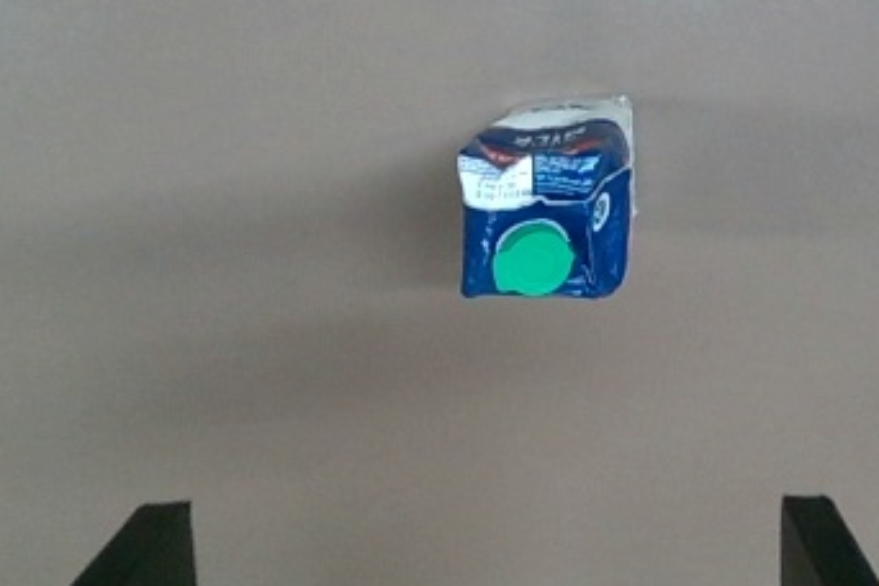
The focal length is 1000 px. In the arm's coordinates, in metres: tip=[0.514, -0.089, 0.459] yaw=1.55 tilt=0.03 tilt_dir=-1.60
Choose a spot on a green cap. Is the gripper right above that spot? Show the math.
Green cap: pixel (533, 258)
Where the gripper would land: (540, 223)
Offset right in the image ≈ -0.004 m
Offset up in the image ≈ -0.015 m
Image right, in the arm's axes = (cos(yaw), sin(yaw)) = (cos(1.55), sin(1.55)) = (0.021, 1.000)
Image up, in the arm's axes = (-sin(yaw), cos(yaw)) = (-1.000, 0.021)
Move = offset right * image right + offset up * image up = -0.004 * (0.021, 1.000) + (-0.015) * (-1.000, 0.021) = (0.015, -0.004) m
Goal = tip + move = (0.514, -0.089) + (0.015, -0.004) = (0.529, -0.093) m
Length of the move = sqrt(0.015^2 + (-0.004)^2) = 0.016 m
Lined up (within 0.02 m)? 0.016 < 0.02, so yes
